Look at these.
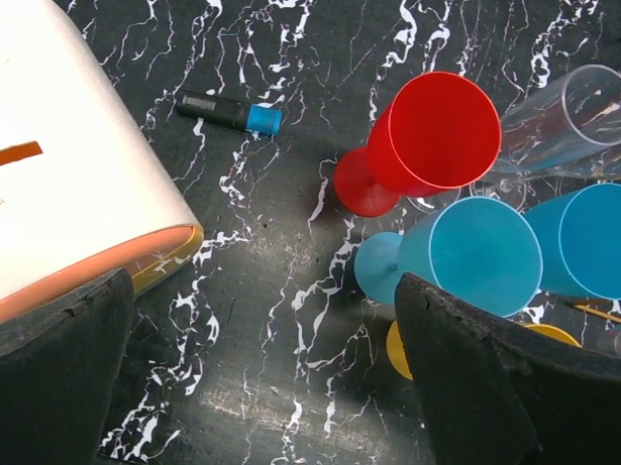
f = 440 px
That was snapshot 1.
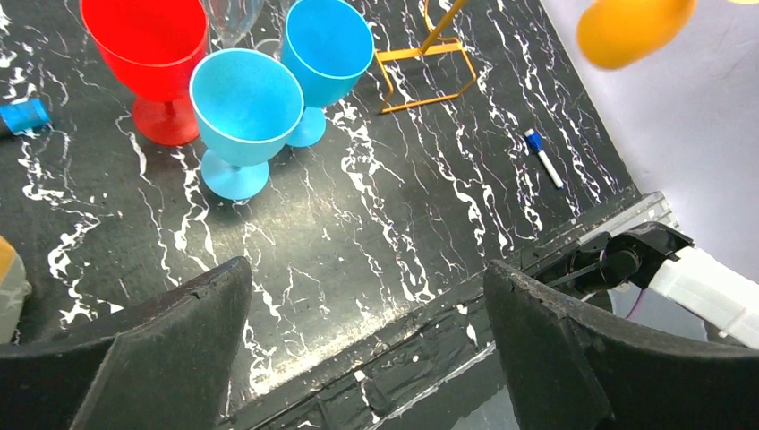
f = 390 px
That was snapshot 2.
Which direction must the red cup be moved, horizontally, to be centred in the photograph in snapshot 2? Right.
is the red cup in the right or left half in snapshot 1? Right.
